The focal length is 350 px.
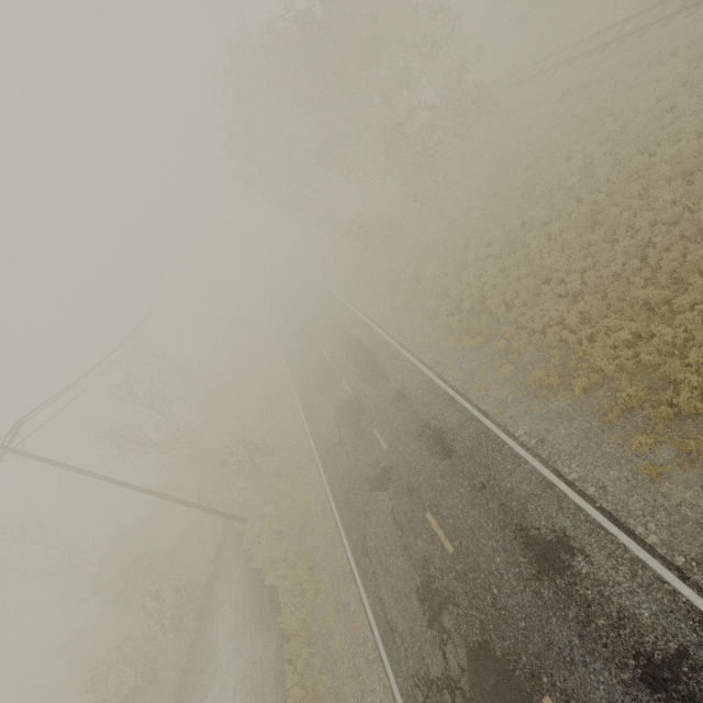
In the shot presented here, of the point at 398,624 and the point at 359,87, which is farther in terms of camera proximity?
the point at 359,87

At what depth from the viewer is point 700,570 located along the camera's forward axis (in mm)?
7008

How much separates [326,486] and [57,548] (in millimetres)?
26861

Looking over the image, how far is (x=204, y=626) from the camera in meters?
18.5

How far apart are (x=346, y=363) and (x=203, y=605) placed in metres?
15.8

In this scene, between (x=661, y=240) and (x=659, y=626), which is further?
(x=661, y=240)

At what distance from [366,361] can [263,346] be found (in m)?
20.5

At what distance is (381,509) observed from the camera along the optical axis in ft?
44.1

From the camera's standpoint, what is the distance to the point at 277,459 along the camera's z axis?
2148cm

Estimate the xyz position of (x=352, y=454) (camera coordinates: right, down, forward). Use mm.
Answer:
(26, 4839, 16562)

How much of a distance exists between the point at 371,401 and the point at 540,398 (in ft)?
26.6

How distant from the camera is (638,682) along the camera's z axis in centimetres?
665

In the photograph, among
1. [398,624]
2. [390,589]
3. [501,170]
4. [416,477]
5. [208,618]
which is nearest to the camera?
[398,624]

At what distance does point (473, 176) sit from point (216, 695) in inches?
1211

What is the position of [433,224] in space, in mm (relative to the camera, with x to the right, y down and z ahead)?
(5438, -8431, 23359)

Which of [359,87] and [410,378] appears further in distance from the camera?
[359,87]

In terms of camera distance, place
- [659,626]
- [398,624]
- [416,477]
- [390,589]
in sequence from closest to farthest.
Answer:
1. [659,626]
2. [398,624]
3. [390,589]
4. [416,477]

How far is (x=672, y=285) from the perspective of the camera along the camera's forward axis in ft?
34.7

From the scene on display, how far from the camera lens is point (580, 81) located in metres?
19.8

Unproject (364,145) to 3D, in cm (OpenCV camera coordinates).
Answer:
(90, -1471, 2511)

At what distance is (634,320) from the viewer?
10641 millimetres
